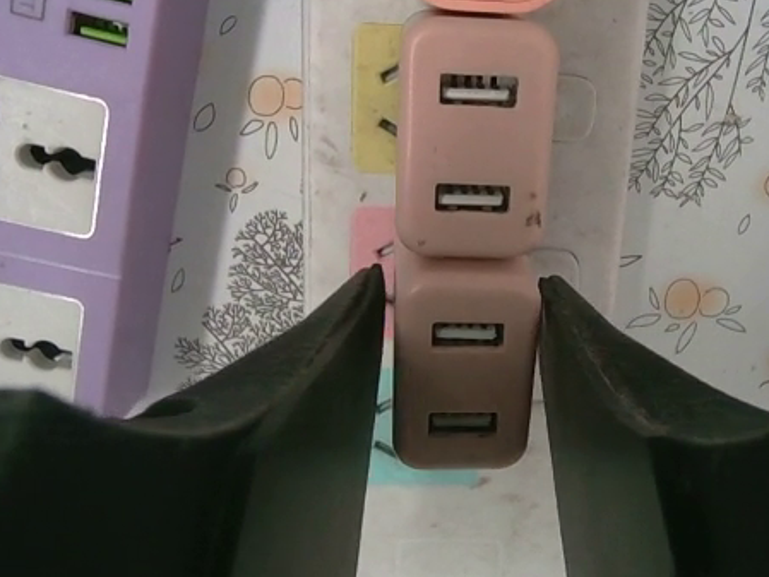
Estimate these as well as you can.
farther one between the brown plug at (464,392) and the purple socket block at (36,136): the purple socket block
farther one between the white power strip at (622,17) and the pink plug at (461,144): the white power strip
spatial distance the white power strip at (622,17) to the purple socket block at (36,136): 13.5 centimetres
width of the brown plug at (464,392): 2.5 centimetres
